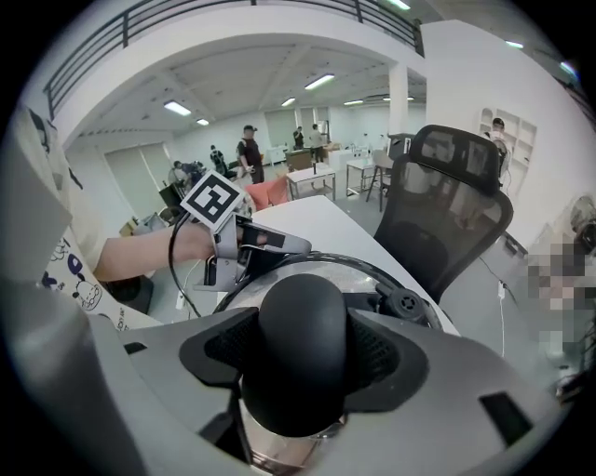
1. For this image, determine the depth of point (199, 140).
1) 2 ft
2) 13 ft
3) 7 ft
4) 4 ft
2
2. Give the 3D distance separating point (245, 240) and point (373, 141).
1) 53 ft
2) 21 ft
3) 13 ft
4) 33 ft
2
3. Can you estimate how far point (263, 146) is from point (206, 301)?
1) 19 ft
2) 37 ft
1
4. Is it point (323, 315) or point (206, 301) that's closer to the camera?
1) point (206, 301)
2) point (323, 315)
2
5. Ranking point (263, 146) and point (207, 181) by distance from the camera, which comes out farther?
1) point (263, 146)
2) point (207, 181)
1
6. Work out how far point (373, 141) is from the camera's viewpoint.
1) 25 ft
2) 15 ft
2
